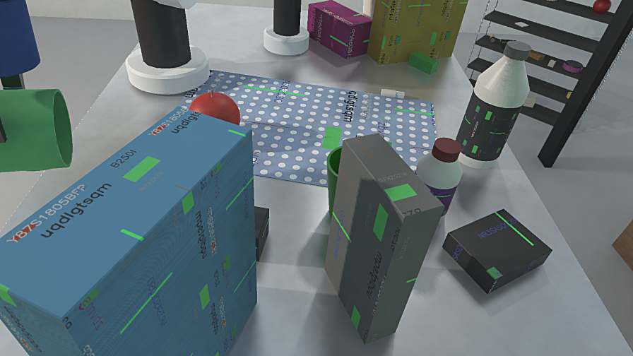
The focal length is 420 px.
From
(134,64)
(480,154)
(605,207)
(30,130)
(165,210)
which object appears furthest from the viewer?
(605,207)

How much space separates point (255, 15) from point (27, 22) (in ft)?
2.23

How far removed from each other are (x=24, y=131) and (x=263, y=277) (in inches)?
10.88

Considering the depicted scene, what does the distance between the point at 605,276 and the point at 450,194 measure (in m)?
1.36

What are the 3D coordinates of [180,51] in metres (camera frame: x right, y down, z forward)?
(-0.227, -0.211, 0.697)

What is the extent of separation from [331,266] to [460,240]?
153mm

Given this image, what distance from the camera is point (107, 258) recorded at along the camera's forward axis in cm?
19.6

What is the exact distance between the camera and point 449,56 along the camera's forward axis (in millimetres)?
908

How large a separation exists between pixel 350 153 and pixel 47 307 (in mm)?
227

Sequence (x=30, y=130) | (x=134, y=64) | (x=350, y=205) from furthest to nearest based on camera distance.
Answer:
(x=134, y=64) → (x=30, y=130) → (x=350, y=205)

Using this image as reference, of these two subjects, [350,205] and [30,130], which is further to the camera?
[30,130]

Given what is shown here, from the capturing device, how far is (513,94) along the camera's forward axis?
0.54 metres

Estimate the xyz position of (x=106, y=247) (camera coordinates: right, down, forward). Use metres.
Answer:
(-0.101, 0.033, 0.201)

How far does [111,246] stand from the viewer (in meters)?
0.20

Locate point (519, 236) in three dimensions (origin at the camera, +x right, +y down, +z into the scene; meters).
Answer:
(0.235, 0.068, 0.483)

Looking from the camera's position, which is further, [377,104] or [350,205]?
[377,104]

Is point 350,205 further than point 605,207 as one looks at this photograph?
No

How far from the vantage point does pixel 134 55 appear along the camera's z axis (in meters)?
0.73

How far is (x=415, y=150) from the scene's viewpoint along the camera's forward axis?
63.8cm

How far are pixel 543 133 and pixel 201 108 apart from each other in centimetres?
208.6

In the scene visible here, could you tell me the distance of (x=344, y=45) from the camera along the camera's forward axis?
85.0 cm

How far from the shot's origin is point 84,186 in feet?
0.76

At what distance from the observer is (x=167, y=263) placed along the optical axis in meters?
0.24
